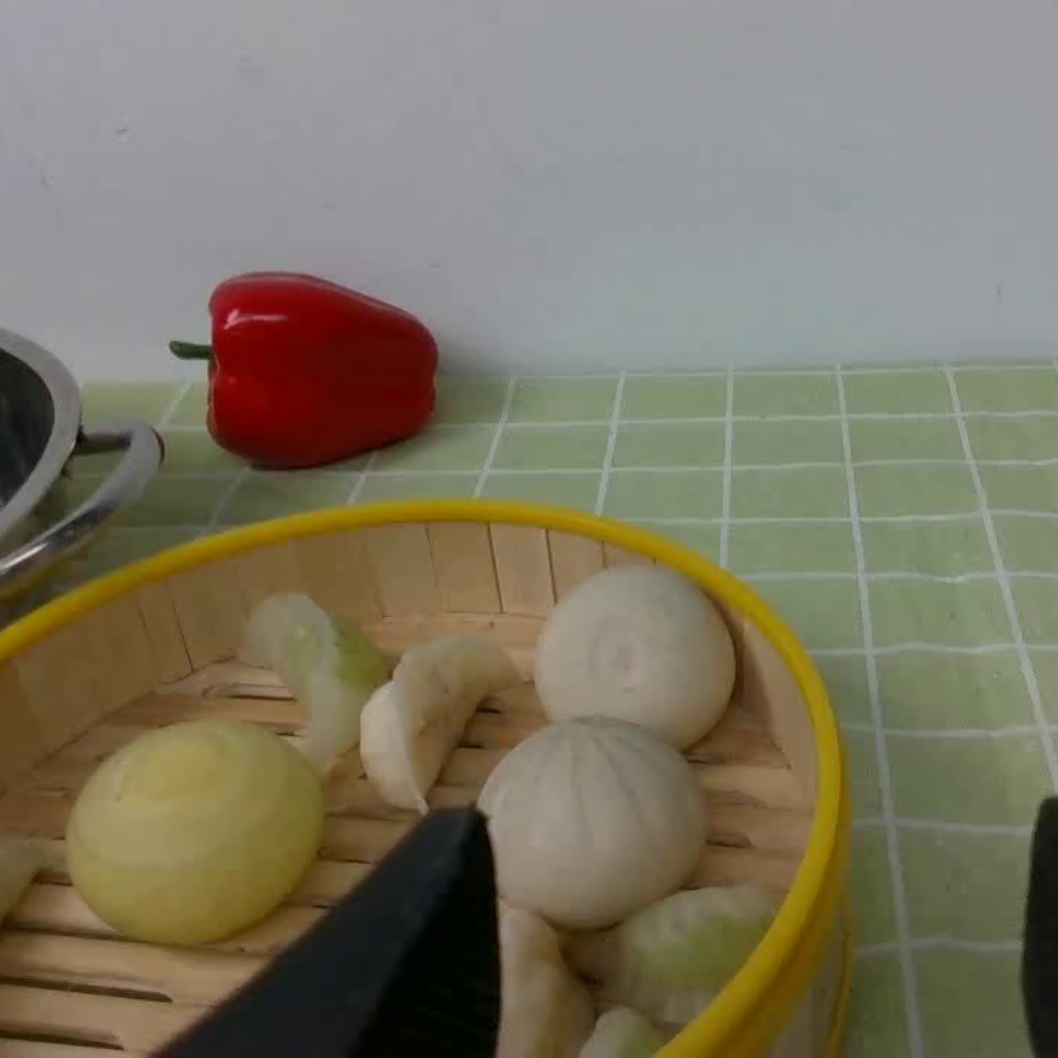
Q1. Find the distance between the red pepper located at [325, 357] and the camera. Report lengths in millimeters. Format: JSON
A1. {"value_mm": 515}

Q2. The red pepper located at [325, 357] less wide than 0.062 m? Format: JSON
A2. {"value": false}

